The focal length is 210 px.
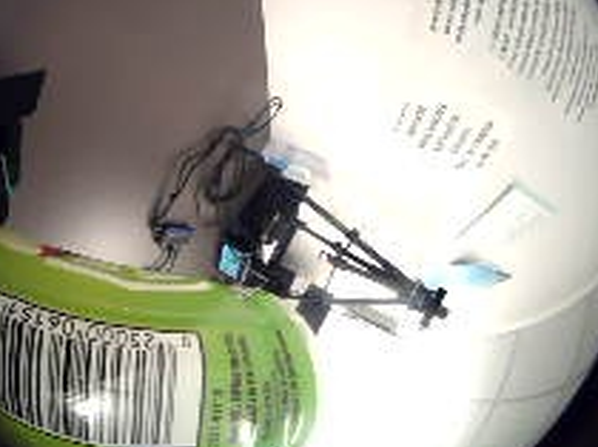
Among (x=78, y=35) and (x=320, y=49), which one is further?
(x=320, y=49)

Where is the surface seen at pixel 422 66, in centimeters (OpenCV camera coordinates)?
(24.5, -26.5, 30.5)

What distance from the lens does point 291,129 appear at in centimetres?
55.8

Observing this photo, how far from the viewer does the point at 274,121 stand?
0.552 meters

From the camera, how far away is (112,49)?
0.371 feet

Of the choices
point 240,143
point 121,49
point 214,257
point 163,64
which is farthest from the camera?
point 214,257

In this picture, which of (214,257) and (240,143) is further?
(214,257)

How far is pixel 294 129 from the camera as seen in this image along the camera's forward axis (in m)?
0.555

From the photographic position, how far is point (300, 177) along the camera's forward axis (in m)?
0.608

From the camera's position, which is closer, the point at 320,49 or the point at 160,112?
the point at 160,112

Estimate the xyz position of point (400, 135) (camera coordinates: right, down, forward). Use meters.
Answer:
(0.236, -0.186, 0.448)

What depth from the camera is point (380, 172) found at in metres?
0.559

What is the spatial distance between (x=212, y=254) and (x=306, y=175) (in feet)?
1.131

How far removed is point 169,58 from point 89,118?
0.129 metres

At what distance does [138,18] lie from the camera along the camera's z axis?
115 mm

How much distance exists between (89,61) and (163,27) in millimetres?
104

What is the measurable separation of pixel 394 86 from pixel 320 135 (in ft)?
0.745

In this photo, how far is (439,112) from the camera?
36.4cm

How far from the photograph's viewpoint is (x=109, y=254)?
236 millimetres

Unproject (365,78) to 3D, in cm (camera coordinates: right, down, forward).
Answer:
(14.9, -28.0, 36.9)

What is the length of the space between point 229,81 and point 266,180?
39.2 centimetres

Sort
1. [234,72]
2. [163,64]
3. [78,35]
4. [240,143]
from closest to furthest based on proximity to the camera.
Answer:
[78,35]
[163,64]
[234,72]
[240,143]

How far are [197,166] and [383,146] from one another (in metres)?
0.421
